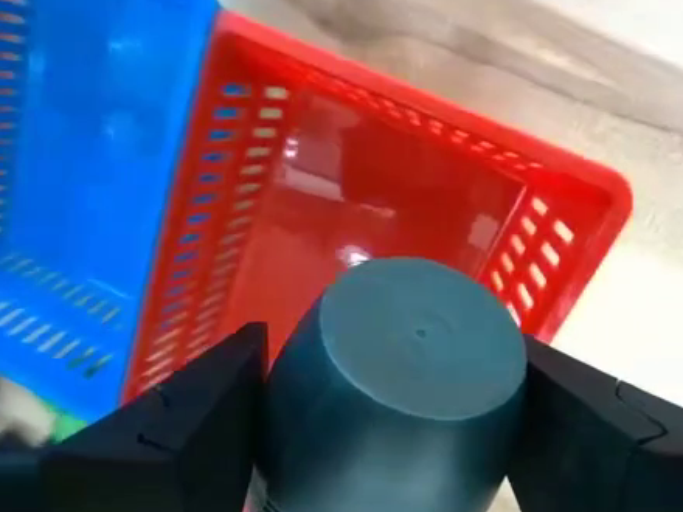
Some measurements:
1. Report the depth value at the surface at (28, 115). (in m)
That's 0.204 metres.
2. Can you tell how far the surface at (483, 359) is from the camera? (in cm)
The surface at (483, 359) sits about 7.8 centimetres away.
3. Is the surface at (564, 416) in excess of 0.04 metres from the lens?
yes
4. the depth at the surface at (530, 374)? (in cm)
Approximately 8.2 centimetres.
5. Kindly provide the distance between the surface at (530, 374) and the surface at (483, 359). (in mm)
I get 10 millimetres.
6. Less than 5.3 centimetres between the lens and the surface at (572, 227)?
no
